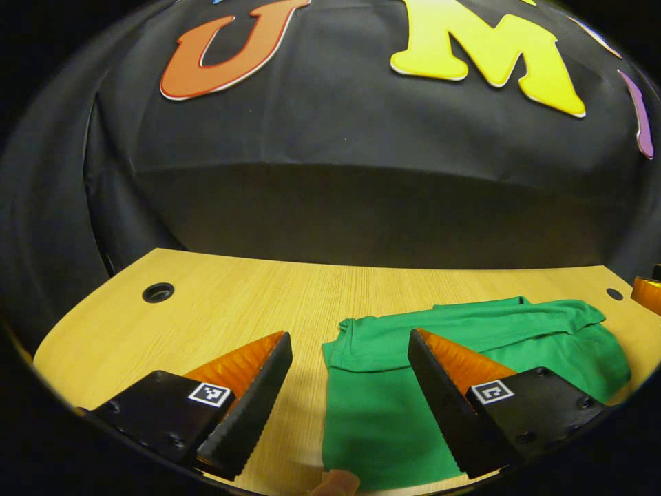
Estimate how far from the lens the green shirt near (x=496, y=344) is. A rough figure will do. Answer in a sentence.
The camera sees the green shirt near (x=496, y=344) at a depth of 18 cm.

Estimate how far from the lens the spot at pixel (x=425, y=300) is. A rough figure will do. Answer in a sentence.
The camera sees the spot at pixel (x=425, y=300) at a depth of 29 cm.

Estimate how far from the lens the spot at pixel (x=297, y=376) is. A rough figure will do. Answer in a sentence.
The camera sees the spot at pixel (x=297, y=376) at a depth of 19 cm.

Estimate how far from the lens the spot at pixel (x=296, y=243) is. A rough figure will do. Answer in a sentence.
The camera sees the spot at pixel (x=296, y=243) at a depth of 35 cm.

Estimate how far from the lens the spot at pixel (x=389, y=158) is. A rough figure will do. Answer in a sentence.
The camera sees the spot at pixel (x=389, y=158) at a depth of 23 cm.

